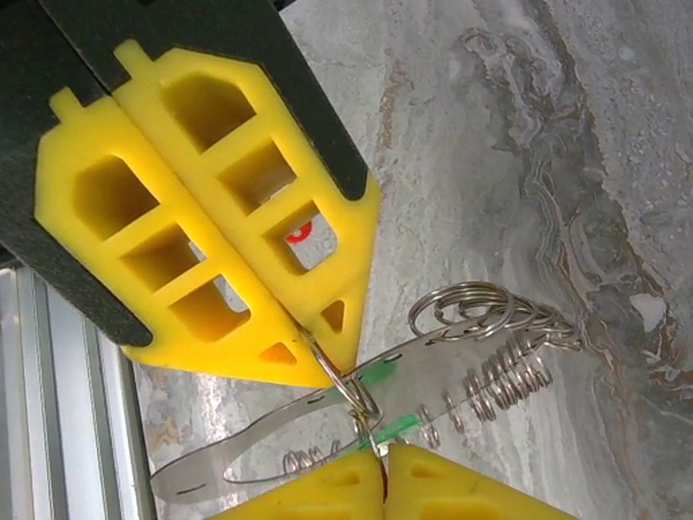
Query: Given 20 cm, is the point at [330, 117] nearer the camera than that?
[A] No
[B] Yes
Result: [B] Yes
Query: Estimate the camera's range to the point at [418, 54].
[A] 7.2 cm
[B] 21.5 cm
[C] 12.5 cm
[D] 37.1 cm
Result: [D] 37.1 cm
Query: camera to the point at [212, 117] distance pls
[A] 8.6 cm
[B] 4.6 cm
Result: [A] 8.6 cm
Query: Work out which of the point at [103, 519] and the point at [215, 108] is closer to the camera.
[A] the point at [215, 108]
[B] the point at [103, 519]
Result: [A] the point at [215, 108]
